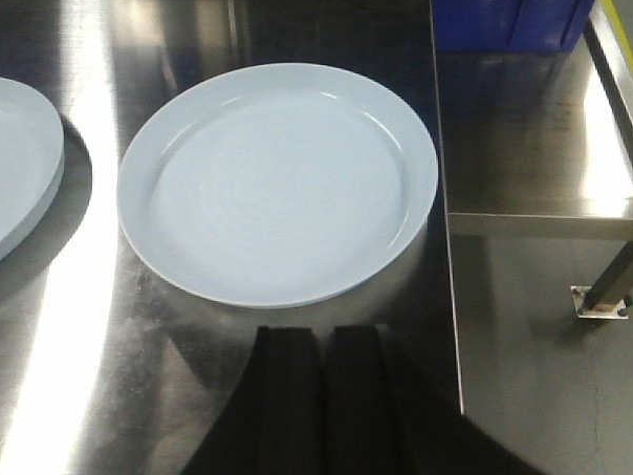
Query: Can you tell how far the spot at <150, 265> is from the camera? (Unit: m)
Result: 0.270 m.
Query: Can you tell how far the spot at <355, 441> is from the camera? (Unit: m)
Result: 0.080 m.
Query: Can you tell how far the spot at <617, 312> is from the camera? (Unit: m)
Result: 1.083 m.
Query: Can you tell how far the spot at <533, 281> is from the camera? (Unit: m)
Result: 1.177 m.
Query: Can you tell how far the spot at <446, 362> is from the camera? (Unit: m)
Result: 0.255 m.
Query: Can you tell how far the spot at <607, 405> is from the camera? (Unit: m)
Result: 1.007 m.
